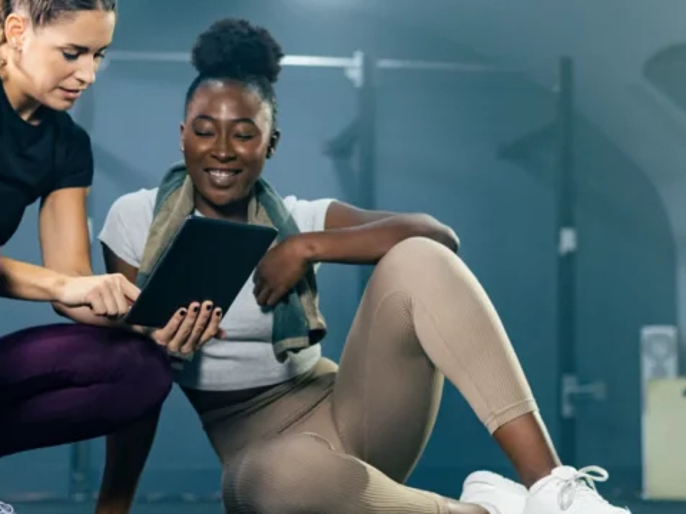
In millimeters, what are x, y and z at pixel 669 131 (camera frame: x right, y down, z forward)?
(1458, -562, 7380)

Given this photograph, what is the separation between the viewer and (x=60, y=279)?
2.34 meters

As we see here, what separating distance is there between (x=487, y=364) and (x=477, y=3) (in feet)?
15.7

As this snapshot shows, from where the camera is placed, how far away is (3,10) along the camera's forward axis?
8.04ft

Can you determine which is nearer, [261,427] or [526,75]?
[261,427]

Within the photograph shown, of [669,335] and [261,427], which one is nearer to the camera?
[261,427]

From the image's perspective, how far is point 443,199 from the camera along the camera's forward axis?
799 cm

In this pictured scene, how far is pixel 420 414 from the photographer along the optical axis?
2632 mm

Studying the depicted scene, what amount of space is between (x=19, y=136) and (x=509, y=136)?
5728 mm

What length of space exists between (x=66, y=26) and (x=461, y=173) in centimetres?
570

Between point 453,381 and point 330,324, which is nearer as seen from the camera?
point 453,381

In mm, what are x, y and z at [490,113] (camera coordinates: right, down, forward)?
(716, -695, 8025)

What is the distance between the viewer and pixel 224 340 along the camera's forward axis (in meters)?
2.68

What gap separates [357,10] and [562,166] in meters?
1.58

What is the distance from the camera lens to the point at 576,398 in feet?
21.5

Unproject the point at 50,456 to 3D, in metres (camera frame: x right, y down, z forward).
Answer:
(-1.31, 0.89, 7.51)

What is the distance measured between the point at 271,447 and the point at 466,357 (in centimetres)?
33

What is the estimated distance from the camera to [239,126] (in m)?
2.66

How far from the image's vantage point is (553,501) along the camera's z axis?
2473 millimetres

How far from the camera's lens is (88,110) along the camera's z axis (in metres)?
6.87

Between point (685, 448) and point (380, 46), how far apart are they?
253 cm
